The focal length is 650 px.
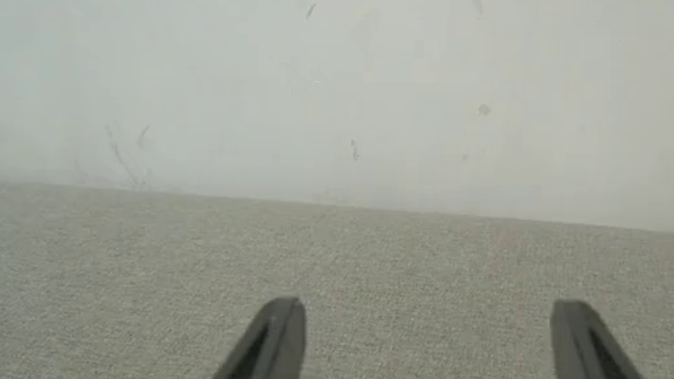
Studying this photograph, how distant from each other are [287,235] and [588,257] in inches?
8.00

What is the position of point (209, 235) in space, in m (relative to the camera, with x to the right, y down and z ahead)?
(-0.087, 0.033, 0.464)

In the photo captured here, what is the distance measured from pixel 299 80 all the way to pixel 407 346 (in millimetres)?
344

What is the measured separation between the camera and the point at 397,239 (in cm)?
44.5

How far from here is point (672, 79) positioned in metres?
0.498

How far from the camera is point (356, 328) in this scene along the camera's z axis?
346 mm

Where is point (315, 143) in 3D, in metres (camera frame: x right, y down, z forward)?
(-0.019, -0.043, 0.640)

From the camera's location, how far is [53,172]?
2.548 feet

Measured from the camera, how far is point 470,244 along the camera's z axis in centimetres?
43.0

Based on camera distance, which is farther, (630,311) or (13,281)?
(13,281)

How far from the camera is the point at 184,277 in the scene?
1.341ft

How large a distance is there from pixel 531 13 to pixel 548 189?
16.0 cm

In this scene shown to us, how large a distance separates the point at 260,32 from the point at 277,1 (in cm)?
3.4

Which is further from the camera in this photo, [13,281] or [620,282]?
[13,281]

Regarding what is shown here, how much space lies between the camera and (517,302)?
0.357 metres

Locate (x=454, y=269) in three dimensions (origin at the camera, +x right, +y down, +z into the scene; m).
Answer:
(0.073, 0.050, 0.397)

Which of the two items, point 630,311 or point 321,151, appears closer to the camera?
point 630,311

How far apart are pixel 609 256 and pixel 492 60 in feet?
0.690

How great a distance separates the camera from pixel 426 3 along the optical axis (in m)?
0.539

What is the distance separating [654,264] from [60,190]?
18.53 inches

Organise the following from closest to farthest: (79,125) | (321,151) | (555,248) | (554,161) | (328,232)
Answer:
(555,248), (328,232), (554,161), (321,151), (79,125)

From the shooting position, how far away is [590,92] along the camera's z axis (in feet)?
1.726

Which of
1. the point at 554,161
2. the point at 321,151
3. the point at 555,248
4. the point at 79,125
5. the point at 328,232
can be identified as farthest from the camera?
the point at 79,125
